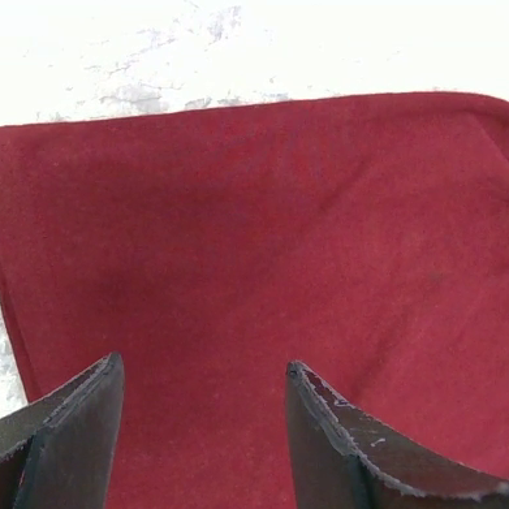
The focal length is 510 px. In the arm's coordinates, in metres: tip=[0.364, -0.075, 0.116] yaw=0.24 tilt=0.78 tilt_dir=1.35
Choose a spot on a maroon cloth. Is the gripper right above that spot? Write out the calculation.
Maroon cloth: pixel (431, 247)
Spot straight below the gripper: (125, 306)
Offset right in the picture: about 0.185 m
Offset up in the picture: about 0.024 m
Picture right, in the arm's axes = (cos(yaw), sin(yaw)) = (cos(0.24), sin(0.24)) = (0.971, 0.238)
Picture up, in the arm's axes = (-sin(yaw), cos(yaw)) = (-0.238, 0.971)
Move = offset right * picture right + offset up * picture up = 0.185 * (0.971, 0.238) + 0.024 * (-0.238, 0.971) = (0.174, 0.067) m
Goal = tip + move = (0.364, -0.075) + (0.174, 0.067) = (0.538, -0.008) m
Distance to move = sqrt(0.174^2 + 0.067^2) = 0.186 m
Lined up (within 0.02 m)? 0.186 >= 0.02, so no
